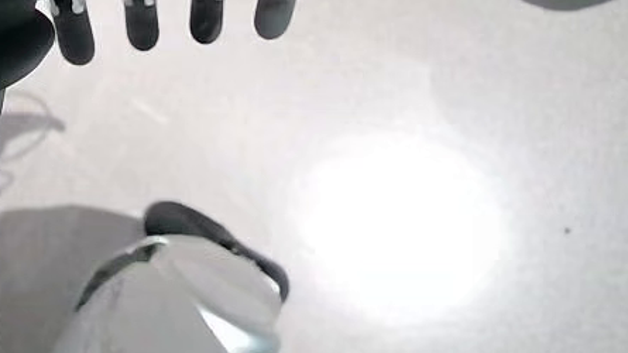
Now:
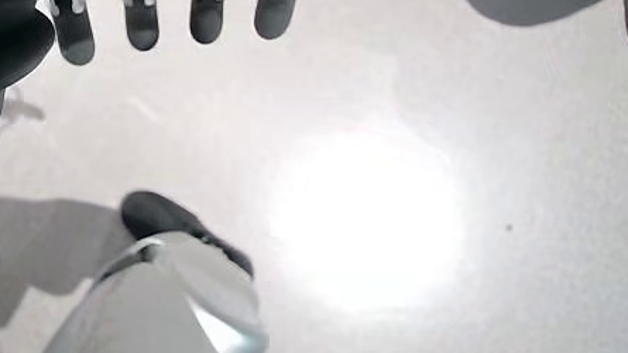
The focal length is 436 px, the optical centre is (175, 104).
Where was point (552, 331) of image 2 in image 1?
[622, 342]
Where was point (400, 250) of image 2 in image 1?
[447, 258]
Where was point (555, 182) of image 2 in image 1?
[616, 178]
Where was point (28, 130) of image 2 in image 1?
[47, 141]
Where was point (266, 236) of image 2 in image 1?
[298, 246]
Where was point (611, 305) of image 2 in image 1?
out of view
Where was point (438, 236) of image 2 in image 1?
[488, 241]
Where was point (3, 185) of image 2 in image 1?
[24, 198]
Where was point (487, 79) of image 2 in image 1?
[533, 69]
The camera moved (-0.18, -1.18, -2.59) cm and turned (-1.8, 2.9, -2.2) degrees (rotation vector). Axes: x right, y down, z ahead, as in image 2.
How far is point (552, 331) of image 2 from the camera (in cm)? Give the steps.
Match in image 1: (622, 342)
Lens distortion: too large to triangulate
Depth by eye ≈ 58.6 cm
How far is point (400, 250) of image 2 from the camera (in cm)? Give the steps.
Match in image 1: (447, 258)
Lens distortion: small
Without the rotation = (447, 258) rotated by (1.8, -2.9, 2.2) degrees = (409, 248)
Shift in x = 409 - 400 = 9 px, too small to triangulate
Depth by eye ≈ 60.8 cm
